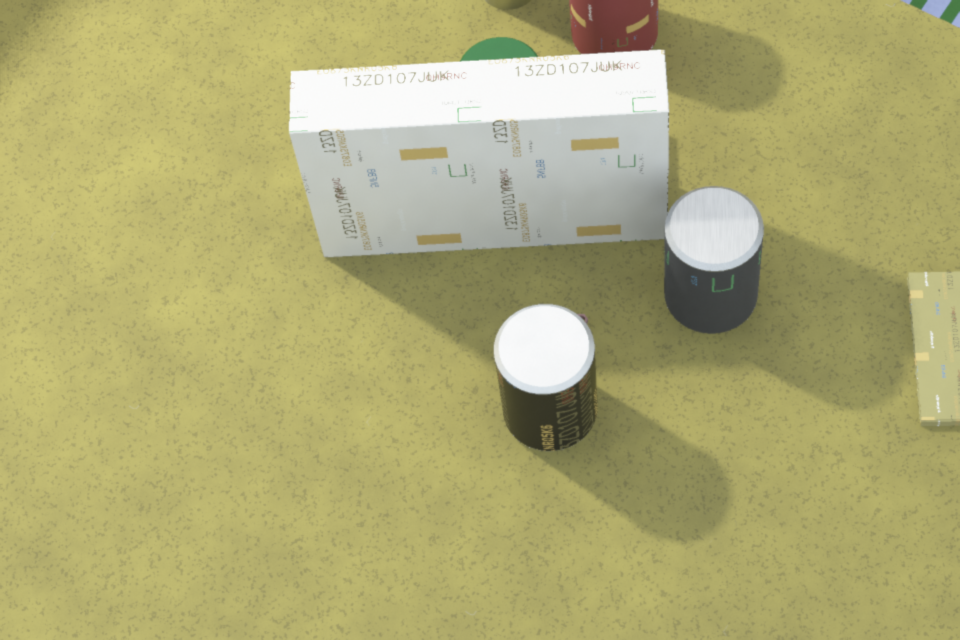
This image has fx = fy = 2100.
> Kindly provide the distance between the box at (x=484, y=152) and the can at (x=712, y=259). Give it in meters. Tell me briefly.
It comes to 0.19 m.
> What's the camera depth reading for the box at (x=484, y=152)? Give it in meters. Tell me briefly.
1.58 m.
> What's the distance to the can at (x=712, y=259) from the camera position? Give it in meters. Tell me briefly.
Somewhere near 1.56 m.
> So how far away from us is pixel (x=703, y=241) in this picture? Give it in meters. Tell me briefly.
Approximately 1.57 m.
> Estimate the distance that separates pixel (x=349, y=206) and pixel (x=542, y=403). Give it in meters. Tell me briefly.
Close to 0.24 m.
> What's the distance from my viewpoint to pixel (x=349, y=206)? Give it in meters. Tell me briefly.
About 1.65 m from the camera.
